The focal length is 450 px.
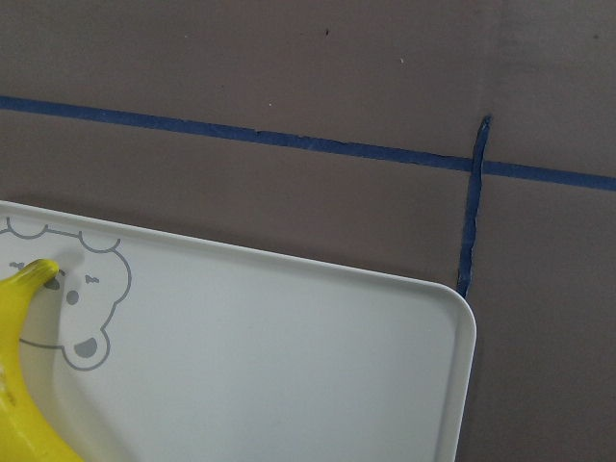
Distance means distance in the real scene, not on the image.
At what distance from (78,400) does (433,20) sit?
0.387m

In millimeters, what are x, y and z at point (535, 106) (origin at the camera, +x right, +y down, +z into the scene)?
(171, -96, 336)

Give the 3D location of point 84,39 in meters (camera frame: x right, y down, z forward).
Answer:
(-0.171, -0.148, 0.340)

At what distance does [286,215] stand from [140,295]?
4.83 inches

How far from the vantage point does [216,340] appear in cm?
32.8

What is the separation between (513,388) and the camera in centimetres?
32.7

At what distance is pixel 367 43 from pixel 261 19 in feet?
0.270

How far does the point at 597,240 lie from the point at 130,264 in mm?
346

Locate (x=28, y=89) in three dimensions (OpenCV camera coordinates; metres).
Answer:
(-0.213, -0.110, 0.338)

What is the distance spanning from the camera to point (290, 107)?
33.7cm

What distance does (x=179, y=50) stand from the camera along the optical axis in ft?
1.113

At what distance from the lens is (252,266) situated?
0.330 metres

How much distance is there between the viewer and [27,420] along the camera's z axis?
29.8 centimetres

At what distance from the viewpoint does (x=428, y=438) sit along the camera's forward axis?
0.324 metres

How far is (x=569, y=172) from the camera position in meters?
0.334

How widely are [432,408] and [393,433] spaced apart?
0.034m

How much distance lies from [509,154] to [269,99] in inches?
7.24

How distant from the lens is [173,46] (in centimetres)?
33.9
